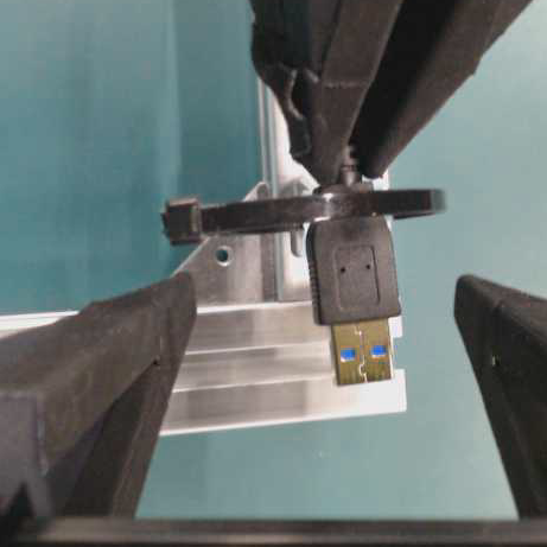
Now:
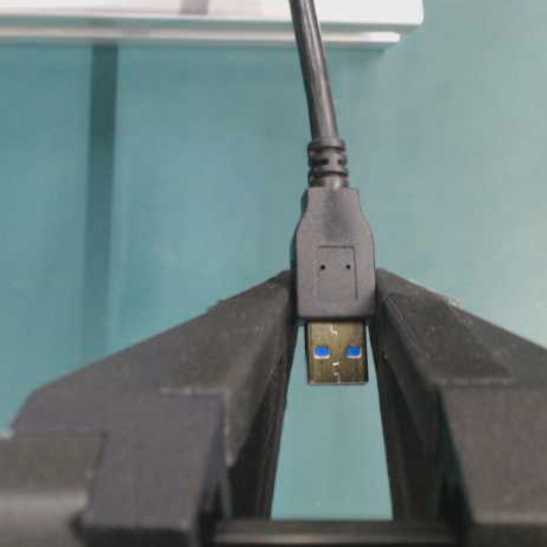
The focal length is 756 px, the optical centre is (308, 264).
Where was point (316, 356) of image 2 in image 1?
moved
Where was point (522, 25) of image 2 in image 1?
hidden
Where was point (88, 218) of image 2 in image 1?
out of view
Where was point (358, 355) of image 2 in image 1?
moved
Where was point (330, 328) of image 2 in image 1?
moved
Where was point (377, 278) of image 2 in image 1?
moved
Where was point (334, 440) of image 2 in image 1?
out of view
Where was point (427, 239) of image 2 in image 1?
out of view
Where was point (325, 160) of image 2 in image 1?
moved
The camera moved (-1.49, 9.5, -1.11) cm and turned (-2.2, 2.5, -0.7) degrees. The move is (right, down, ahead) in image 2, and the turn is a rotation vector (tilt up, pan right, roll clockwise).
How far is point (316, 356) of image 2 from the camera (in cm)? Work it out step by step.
In image 1: it moved, so can't triangulate
Depth ≈ 13.1 cm
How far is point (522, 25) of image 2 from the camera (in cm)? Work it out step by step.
In image 1: hidden, so can't triangulate
Depth ≈ 24.2 cm
